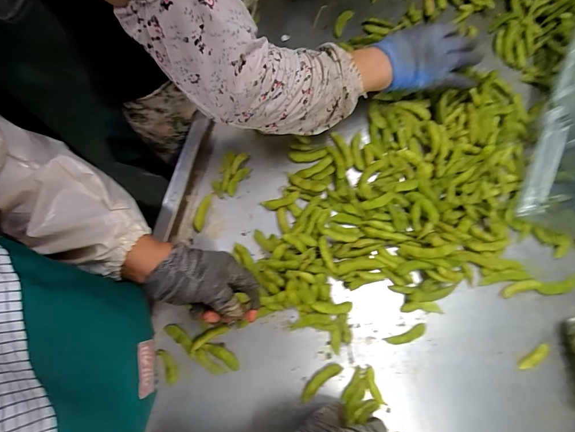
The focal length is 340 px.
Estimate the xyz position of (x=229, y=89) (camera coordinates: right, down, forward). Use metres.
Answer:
(-0.054, -0.118, 0.315)

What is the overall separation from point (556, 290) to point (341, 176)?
305 mm

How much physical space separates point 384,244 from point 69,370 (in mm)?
358

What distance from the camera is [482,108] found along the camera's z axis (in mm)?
492

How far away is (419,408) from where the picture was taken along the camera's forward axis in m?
0.396

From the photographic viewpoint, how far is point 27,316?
0.663ft

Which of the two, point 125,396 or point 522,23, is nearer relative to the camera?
point 125,396

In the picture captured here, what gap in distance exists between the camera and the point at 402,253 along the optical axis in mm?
437

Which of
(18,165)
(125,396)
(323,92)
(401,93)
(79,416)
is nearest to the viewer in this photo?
(79,416)

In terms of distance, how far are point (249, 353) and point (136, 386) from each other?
6.70 inches

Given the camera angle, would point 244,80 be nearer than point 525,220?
Yes

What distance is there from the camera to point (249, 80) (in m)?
0.314

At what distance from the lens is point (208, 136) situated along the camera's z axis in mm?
497

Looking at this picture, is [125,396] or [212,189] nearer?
[125,396]

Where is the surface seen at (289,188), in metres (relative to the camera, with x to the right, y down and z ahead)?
(0.003, -0.038, 0.461)

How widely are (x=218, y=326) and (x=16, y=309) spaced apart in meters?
0.242

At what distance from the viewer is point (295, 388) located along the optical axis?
0.399 metres

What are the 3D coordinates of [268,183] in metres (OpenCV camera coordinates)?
(-0.027, -0.046, 0.480)

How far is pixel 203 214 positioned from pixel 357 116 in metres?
0.267

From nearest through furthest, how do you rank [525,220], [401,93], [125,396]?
[125,396], [525,220], [401,93]

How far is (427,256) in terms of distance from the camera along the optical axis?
41.6 cm

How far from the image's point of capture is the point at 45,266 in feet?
0.745

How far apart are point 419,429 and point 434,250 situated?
0.682 feet
